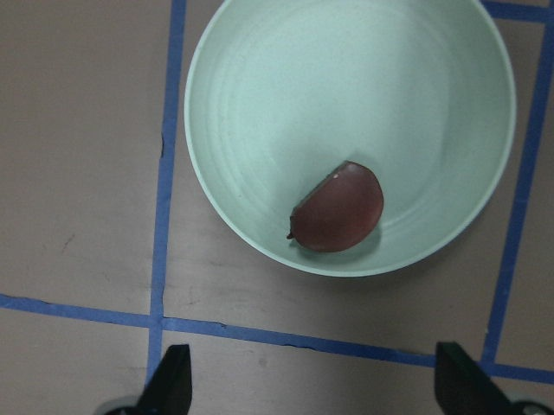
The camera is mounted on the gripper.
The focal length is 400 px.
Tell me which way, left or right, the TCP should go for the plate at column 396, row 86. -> Right
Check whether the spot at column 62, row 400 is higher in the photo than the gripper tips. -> No
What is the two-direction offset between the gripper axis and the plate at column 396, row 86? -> Right: 64 mm and up: 126 mm
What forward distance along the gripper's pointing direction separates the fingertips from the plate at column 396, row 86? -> 112 mm
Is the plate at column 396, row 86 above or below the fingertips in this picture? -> Above
